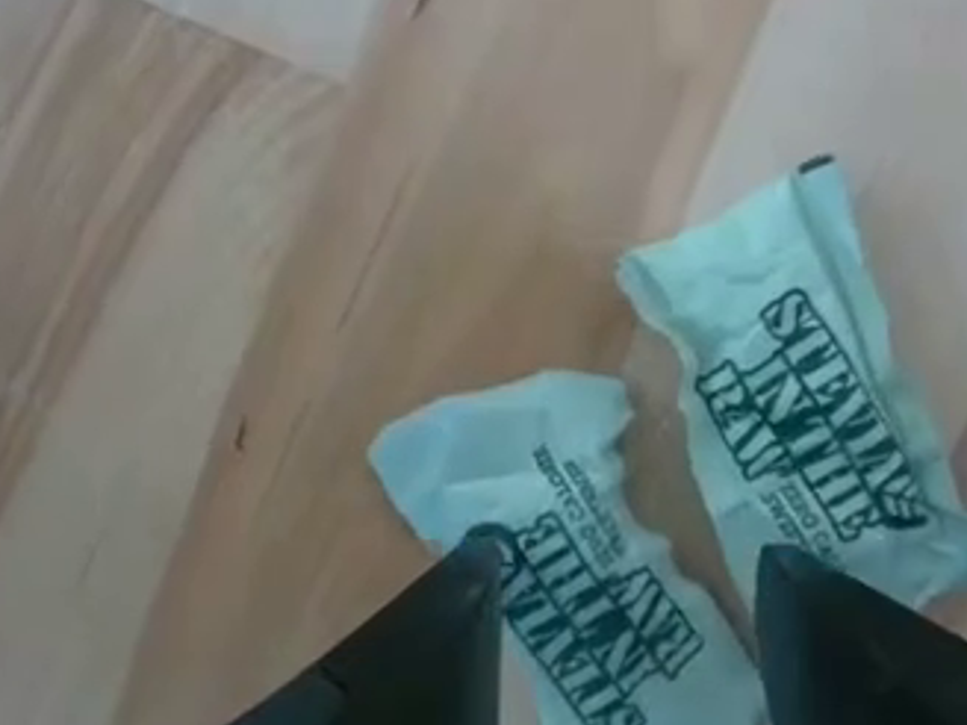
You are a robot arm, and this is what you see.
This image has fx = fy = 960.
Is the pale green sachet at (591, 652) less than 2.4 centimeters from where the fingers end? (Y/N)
Y
